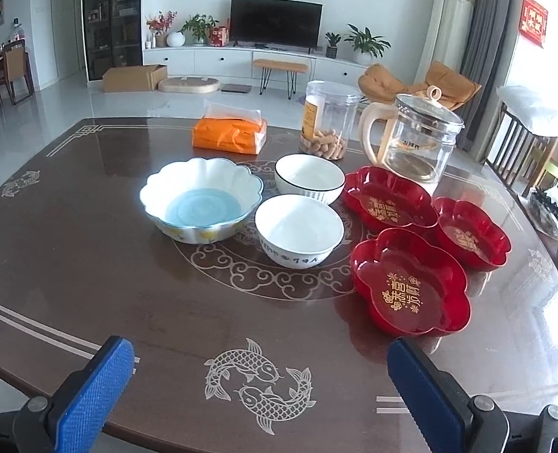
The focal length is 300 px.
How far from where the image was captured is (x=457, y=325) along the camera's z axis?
1.045ft

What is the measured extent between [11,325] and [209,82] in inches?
110.93

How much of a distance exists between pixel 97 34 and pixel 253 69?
1891 millimetres

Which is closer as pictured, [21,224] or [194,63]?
[21,224]

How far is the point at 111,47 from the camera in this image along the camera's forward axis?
254.3 cm

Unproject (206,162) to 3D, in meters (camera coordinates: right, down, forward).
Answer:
(-0.118, -0.106, 0.482)

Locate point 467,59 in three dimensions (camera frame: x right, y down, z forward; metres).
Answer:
(1.707, -1.527, 2.015)

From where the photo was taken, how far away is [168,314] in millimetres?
316

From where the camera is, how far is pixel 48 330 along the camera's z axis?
26.7 centimetres

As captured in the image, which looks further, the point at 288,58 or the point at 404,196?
the point at 288,58

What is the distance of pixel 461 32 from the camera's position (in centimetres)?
193.1

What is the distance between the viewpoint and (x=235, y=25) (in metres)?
2.48

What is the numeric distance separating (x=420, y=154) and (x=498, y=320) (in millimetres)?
351

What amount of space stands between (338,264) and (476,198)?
1.608ft

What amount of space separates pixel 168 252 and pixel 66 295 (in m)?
0.15

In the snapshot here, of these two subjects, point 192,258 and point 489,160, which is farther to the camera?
point 489,160

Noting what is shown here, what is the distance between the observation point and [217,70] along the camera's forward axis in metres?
2.68

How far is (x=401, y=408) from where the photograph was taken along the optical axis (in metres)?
0.26

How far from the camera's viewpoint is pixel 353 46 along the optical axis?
2490 mm

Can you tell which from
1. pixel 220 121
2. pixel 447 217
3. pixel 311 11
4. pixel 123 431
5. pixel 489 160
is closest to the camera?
pixel 123 431

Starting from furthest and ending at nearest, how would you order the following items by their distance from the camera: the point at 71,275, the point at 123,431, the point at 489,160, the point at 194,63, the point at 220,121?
the point at 194,63 > the point at 489,160 > the point at 220,121 > the point at 71,275 > the point at 123,431

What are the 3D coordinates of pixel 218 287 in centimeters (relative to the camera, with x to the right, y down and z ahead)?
(-7.4, 7.4, 35.7)

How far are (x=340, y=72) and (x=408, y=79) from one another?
0.72 meters
